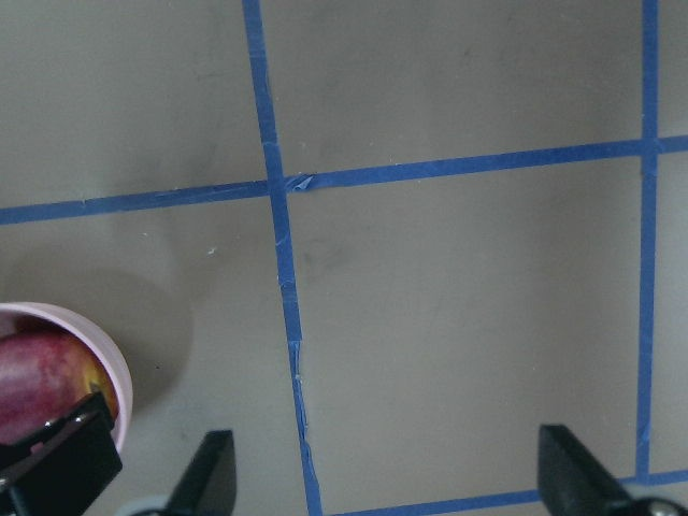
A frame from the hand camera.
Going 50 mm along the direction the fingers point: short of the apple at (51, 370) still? yep
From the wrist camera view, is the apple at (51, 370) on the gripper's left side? yep
